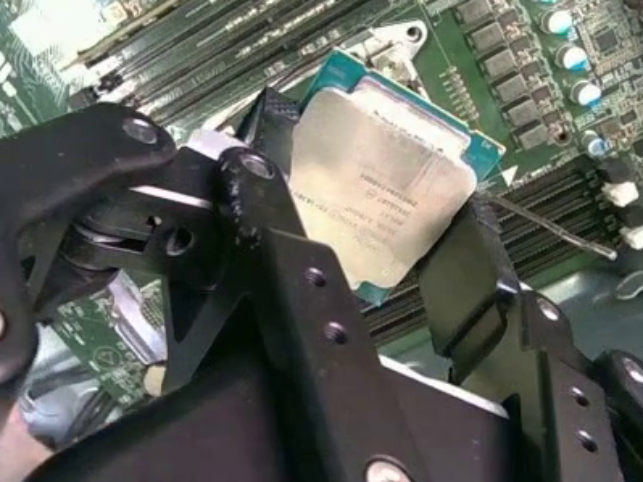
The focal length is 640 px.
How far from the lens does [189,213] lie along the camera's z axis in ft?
0.350

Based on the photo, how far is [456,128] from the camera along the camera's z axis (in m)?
0.141

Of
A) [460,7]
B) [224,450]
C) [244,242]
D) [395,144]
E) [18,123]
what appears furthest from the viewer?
[18,123]

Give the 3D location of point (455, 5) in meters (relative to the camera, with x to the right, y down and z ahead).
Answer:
(0.046, -0.081, 0.216)

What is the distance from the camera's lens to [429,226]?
0.498 ft

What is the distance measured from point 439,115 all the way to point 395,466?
0.296 ft

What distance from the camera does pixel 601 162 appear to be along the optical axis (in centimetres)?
23.6

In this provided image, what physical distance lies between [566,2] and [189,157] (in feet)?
0.532

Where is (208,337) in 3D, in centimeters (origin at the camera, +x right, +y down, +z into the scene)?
(-1.7, 1.5, 9.8)

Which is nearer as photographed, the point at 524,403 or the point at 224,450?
the point at 224,450

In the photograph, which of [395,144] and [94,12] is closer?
[395,144]

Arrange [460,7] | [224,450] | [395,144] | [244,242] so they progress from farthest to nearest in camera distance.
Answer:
[460,7] > [395,144] > [244,242] > [224,450]

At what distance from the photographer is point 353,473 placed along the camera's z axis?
64 mm

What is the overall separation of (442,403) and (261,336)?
28 mm

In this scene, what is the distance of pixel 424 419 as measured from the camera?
0.287ft

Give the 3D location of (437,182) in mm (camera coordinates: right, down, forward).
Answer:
(26, -13, 145)

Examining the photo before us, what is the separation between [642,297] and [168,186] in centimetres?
20.2

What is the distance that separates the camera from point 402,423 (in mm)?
73

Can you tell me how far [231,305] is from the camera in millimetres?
94

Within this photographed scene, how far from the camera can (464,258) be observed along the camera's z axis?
0.143 meters
